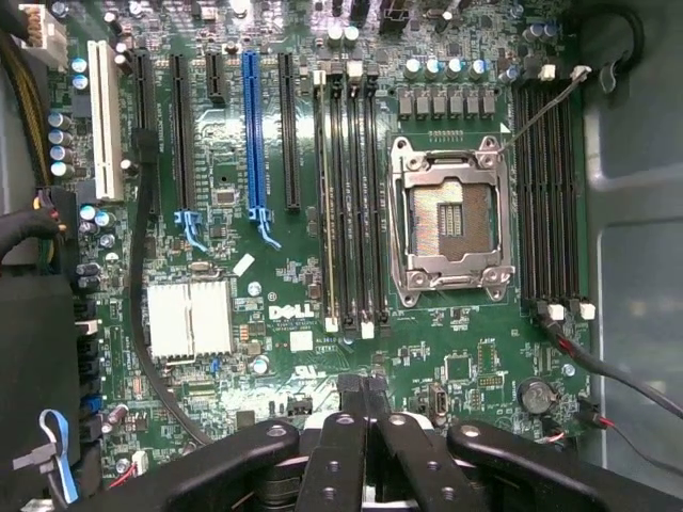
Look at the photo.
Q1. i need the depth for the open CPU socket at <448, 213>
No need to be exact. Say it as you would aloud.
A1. Twenty-six centimetres

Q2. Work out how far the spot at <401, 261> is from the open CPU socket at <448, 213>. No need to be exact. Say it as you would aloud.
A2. Four centimetres

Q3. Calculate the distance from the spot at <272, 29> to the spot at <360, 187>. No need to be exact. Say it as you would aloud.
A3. Eleven centimetres

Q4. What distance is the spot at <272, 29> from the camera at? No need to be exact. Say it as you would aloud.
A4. Twenty-five centimetres

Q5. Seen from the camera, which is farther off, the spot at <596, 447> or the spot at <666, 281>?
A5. The spot at <596, 447>

